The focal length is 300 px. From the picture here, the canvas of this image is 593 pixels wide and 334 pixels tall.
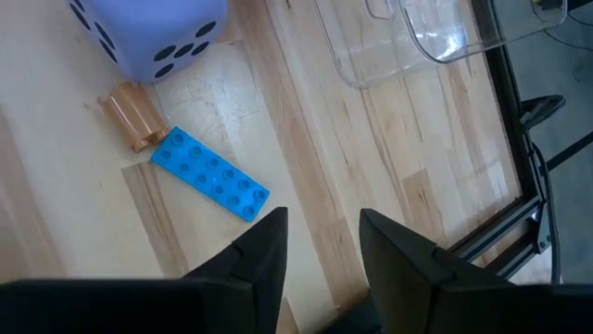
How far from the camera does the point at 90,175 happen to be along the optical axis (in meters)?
0.218

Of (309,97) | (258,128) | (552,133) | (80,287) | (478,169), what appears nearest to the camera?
(80,287)

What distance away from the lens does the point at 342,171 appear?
0.317 meters

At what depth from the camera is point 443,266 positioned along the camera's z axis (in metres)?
0.064

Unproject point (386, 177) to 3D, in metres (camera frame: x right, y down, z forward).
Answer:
(0.102, 0.011, 0.343)

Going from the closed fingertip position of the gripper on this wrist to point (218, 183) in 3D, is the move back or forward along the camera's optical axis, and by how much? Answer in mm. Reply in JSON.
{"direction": "forward", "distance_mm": 139}

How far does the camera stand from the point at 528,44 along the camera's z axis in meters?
2.096

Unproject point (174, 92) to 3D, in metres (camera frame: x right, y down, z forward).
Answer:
(-0.101, -0.062, 0.248)

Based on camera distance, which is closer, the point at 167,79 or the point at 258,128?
the point at 167,79

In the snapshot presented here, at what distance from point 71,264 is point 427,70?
1.361ft

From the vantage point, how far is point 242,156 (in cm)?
27.0

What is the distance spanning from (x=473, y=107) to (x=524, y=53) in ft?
7.342

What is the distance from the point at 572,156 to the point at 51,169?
302.3 cm

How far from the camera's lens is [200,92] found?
25.7 centimetres

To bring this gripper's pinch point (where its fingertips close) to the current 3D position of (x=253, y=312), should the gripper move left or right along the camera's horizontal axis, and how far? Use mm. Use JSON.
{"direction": "left", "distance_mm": 19}

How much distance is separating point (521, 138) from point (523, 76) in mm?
2091

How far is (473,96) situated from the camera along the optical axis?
0.420 m

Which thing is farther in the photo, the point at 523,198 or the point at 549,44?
the point at 549,44

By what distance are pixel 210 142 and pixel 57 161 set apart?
10.7 centimetres

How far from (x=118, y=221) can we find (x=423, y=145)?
0.333 meters

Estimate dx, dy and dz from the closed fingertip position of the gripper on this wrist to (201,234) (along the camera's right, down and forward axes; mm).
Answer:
(-90, 36, 141)

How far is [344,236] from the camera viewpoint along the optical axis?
12.30 inches

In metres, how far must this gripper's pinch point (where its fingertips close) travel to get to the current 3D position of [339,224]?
0.208

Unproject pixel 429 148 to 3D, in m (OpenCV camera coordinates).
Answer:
(0.165, -0.024, 0.376)

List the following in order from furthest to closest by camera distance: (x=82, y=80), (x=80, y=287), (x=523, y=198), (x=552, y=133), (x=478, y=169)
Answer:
1. (x=552, y=133)
2. (x=523, y=198)
3. (x=478, y=169)
4. (x=82, y=80)
5. (x=80, y=287)

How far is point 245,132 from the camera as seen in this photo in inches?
10.73

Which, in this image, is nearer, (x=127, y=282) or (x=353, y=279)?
(x=127, y=282)
